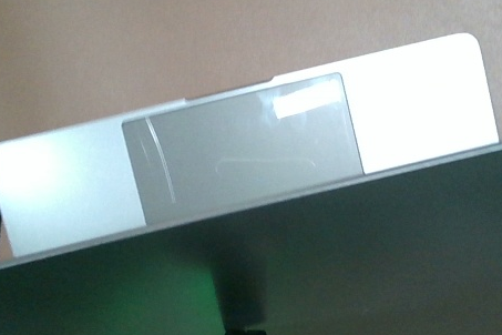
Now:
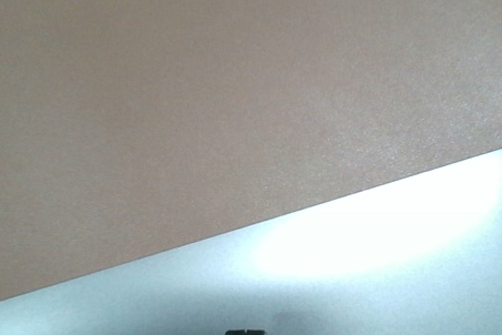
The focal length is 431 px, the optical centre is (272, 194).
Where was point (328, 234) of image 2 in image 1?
[311, 95]
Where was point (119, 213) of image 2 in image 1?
[152, 70]
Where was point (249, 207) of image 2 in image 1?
[252, 72]
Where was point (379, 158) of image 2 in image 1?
[357, 38]
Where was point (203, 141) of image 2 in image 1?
[219, 17]
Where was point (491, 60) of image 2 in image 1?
out of view
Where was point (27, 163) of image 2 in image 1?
[82, 28]
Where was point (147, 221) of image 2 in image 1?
[174, 78]
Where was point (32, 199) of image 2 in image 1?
[87, 56]
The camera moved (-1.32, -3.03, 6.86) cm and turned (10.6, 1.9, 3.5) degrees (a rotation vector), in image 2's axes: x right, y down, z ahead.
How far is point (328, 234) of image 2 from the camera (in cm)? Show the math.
Match in image 1: (311, 95)
Lens distortion: small
Corrected for the turn = (311, 95) rotated by (-10.6, -1.9, -3.5) degrees = (292, 175)
Shift in y = 175 - 234 = -59 px
Pixels from centre = 175 - 194 = -19 px
Depth = (focal length · move down - pixels from centre · move ahead) / shift = (431 · (-3.03) - (-19) · 6.86) / (-59) = (-1305.93 - (-130.34)) / (-59) = -1175.59 / (-59) = 19.9 cm
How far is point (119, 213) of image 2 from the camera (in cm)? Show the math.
Match in image 1: (152, 70)
Lens distortion: small
Corrected for the turn = (152, 70) rotated by (-10.6, -1.9, -3.5) degrees = (136, 160)
Shift in y = 160 - 213 = -53 px
Pixels from centre = 160 - 194 = -34 px
Depth = (focal length · move down - pixels from centre · move ahead) / shift = (431 · (-3.03) - (-34) · 6.86) / (-53) = (-1305.93 - (-233.24)) / (-53) = -1072.69 / (-53) = 20.2 cm
